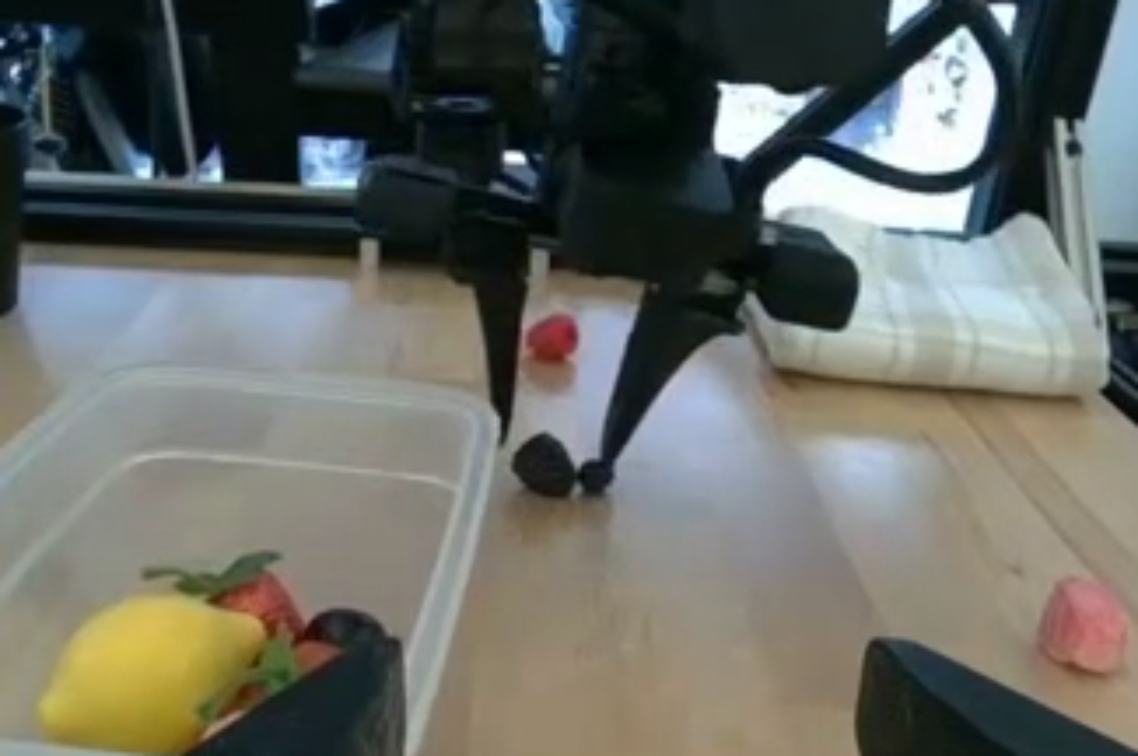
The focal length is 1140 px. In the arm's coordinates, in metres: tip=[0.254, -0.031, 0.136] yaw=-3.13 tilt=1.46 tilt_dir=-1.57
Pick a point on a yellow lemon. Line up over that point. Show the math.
Yellow lemon: at (145, 670)
Spot straight below the gripper: below the picture
Gap right in the picture ~ -0.100 m
Gap up in the picture ~ 0.145 m
Picture right, in the arm's axes = (cos(yaw), sin(yaw)) = (cos(-3.13), sin(-3.13)) = (-1.000, -0.012)
Picture up, in the arm's axes = (-sin(yaw), cos(yaw)) = (0.012, -1.000)
Move = gap right * picture right + gap up * picture up = -0.100 * (-1.000, -0.012) + 0.145 * (0.012, -1.000) = (0.102, -0.144) m
Target = tip + move = (0.254, -0.031) + (0.102, -0.144) = (0.356, -0.175) m
Length of the move = sqrt(0.102**2 + (-0.144)**2) = 0.176 m
Lined up before the move (within 0.02 m)? 0.176 >= 0.02, so no
